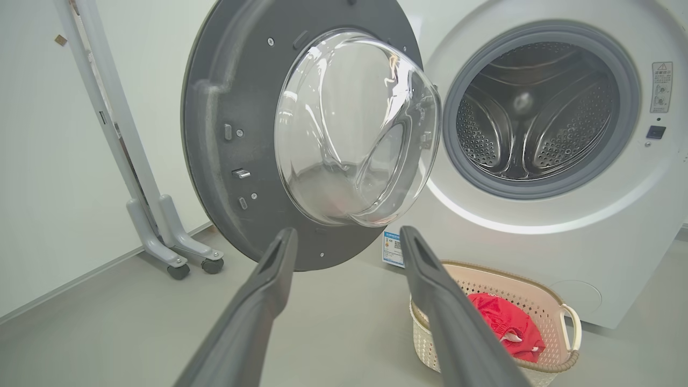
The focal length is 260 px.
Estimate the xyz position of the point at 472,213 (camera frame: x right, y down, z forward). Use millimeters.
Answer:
(298, 49, 610)

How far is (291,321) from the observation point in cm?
63.9

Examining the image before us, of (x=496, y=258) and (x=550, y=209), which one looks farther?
(x=496, y=258)

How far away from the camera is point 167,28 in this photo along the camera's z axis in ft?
2.390

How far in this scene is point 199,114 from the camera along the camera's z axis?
24.8 centimetres

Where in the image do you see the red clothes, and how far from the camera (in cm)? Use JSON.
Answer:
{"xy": [505, 322], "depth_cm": 50.7}

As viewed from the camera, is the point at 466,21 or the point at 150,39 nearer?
the point at 466,21

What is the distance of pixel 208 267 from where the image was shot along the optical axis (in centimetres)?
80.5

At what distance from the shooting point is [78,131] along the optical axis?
63.0 cm

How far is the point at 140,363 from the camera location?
1.812 feet

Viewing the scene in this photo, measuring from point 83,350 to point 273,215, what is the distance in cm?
65.4

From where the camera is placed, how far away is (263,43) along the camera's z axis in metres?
0.263

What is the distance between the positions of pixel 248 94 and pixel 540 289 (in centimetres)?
63.2

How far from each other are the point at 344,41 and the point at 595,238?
1.917 ft

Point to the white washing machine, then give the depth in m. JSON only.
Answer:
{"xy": [592, 215], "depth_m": 0.490}

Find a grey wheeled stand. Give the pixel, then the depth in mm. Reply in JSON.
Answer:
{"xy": [167, 237], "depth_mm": 898}

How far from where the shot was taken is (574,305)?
562 mm

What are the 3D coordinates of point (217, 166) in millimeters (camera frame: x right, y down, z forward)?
(-127, -26, 263)

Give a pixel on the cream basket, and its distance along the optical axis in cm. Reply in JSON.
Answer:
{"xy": [542, 312], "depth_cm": 52.4}

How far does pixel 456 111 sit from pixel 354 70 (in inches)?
12.29

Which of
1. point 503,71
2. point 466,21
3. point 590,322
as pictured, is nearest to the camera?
point 466,21
